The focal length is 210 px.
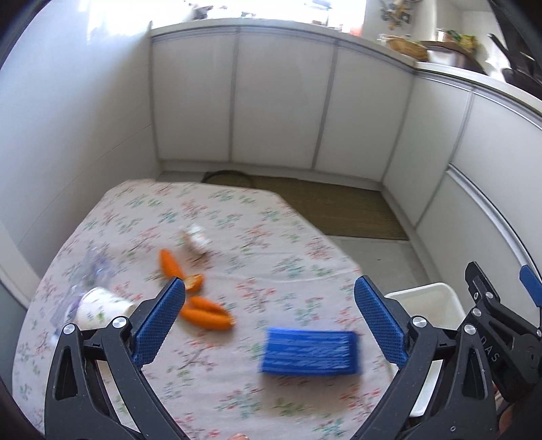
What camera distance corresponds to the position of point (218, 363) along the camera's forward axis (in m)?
0.205

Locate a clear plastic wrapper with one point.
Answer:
(91, 267)

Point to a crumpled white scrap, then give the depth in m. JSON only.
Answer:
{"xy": [196, 240], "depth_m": 0.314}

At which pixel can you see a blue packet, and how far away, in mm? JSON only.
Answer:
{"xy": [310, 352], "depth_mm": 193}

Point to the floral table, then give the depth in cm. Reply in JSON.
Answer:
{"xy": [257, 237], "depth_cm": 37.5}

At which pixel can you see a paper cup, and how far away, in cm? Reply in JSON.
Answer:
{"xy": [101, 310], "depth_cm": 17.5}

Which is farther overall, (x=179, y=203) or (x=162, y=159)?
(x=162, y=159)

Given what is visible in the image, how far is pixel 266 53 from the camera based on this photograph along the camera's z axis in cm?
64.6

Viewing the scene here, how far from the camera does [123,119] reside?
23.64 inches

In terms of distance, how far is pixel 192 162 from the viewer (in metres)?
1.006

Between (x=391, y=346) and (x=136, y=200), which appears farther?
(x=136, y=200)

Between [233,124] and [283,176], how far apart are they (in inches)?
14.28

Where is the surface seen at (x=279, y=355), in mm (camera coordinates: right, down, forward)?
(9, 142, 189)

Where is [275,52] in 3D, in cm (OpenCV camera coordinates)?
(1.8, -68.0, 64.4)

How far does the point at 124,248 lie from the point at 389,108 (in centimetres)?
110.1

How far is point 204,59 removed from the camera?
0.649m

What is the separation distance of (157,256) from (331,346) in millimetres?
291

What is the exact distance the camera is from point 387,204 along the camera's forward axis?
3.327 feet

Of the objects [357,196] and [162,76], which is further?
[357,196]

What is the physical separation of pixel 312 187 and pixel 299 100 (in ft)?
1.446

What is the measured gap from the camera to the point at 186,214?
38.6cm

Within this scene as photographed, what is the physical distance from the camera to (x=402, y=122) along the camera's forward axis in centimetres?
79.6
